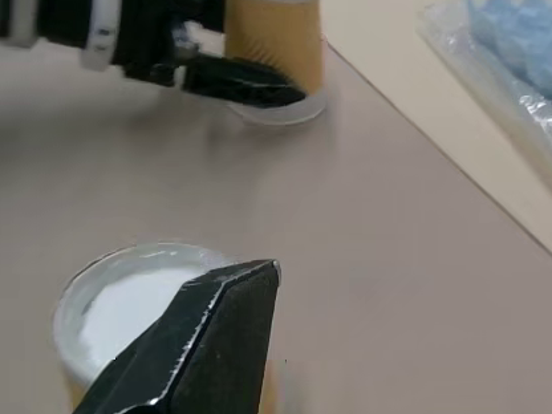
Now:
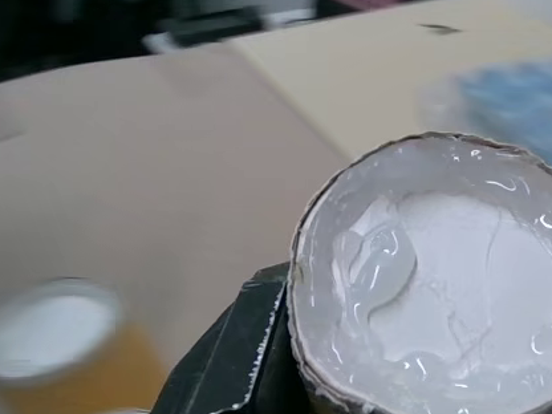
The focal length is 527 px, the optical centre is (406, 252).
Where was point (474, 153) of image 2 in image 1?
moved
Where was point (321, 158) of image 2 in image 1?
[321, 62]
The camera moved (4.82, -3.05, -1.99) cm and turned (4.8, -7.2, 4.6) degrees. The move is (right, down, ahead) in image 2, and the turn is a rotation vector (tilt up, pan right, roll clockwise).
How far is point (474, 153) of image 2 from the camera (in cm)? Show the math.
In image 1: it moved, so can't triangulate
Estimated depth ~ 8.8 cm
